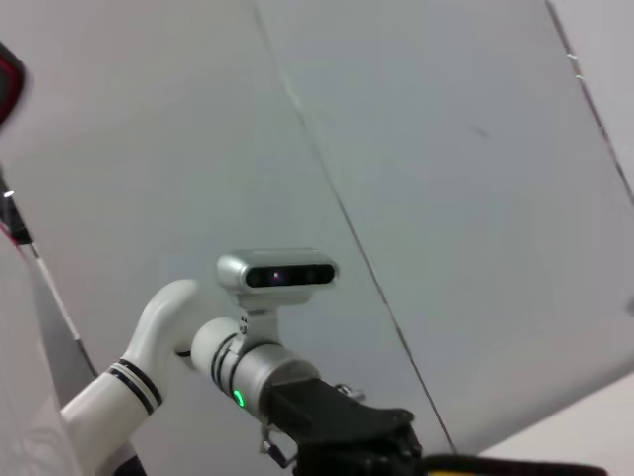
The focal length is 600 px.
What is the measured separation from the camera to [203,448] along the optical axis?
2.845ft

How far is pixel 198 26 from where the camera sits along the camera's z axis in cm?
84.7

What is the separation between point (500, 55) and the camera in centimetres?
90.6

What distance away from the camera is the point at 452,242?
2.982 ft

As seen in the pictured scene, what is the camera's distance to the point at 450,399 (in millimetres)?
916

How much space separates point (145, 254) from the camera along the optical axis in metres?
0.849

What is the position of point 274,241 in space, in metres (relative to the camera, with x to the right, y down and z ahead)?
(-0.071, 0.003, 0.872)

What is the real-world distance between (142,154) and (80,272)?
0.184 m

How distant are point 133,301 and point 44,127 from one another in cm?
26.7

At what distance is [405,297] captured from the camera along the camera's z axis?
0.902 m

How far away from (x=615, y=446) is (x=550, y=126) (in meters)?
0.462

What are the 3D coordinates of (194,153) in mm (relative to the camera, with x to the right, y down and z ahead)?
(-183, -123, 853)

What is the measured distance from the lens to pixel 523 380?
93.2 cm

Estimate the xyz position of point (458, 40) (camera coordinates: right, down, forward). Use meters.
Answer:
(0.199, -0.296, 0.897)

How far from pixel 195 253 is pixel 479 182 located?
436 mm

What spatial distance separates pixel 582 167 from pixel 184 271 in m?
0.622

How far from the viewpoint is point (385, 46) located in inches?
34.76

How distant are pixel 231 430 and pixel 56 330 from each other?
0.282 m
